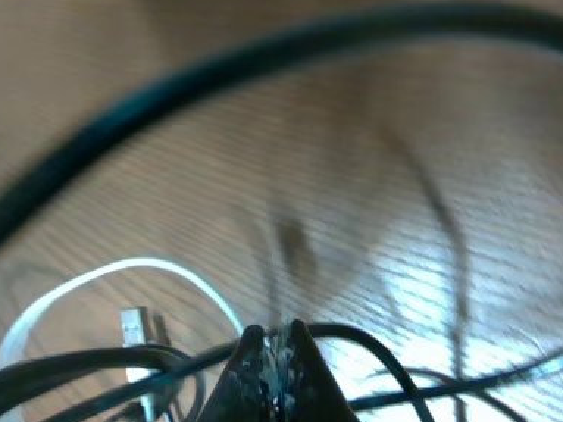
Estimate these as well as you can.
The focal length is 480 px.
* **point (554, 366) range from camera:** 15.5 centimetres
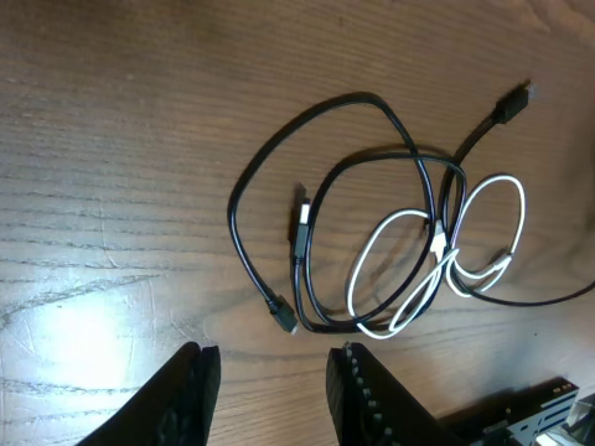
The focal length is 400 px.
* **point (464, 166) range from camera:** 31.6 centimetres
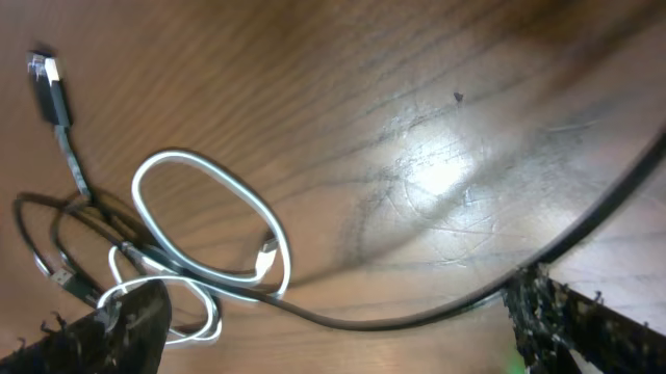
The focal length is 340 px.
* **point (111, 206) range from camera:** 22.2 centimetres
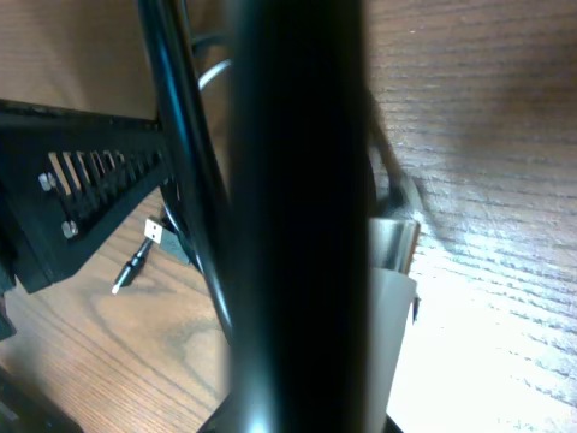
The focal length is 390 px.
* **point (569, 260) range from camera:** 12.4 centimetres
